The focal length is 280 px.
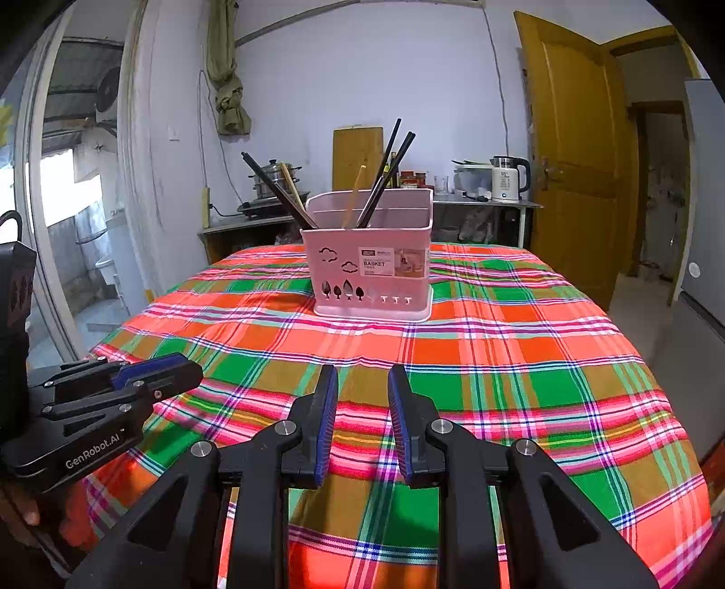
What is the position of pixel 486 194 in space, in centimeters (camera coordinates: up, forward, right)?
(57.7, 128.7, 66.5)

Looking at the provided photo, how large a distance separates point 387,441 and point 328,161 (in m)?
1.755

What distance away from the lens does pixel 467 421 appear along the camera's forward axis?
18.2 cm

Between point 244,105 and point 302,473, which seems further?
point 244,105

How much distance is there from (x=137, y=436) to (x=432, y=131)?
184.3 cm

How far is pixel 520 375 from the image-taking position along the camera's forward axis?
0.696ft

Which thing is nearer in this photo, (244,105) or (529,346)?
(529,346)

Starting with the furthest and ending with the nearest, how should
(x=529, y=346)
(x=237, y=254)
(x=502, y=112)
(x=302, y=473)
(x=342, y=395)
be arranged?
(x=502, y=112), (x=237, y=254), (x=529, y=346), (x=342, y=395), (x=302, y=473)

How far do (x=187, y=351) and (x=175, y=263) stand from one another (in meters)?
1.247

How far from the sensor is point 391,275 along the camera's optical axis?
303mm

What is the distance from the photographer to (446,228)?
1615 millimetres

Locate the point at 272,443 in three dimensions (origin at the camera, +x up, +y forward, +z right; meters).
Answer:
(-0.040, 0.069, -0.025)

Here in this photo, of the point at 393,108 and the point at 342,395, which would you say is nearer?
the point at 342,395

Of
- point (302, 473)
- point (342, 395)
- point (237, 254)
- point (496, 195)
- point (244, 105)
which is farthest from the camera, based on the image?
point (244, 105)

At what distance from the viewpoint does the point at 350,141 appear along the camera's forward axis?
1.502 m

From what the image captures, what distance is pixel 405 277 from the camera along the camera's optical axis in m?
0.299

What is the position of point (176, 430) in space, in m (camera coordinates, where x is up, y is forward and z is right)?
(-0.109, 0.183, -0.158)

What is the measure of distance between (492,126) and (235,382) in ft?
6.226

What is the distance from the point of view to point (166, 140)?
975mm

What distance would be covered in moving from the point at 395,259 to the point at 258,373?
0.182 m

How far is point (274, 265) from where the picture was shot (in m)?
0.547

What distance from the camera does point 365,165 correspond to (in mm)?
1537

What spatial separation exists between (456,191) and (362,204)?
1.418 metres
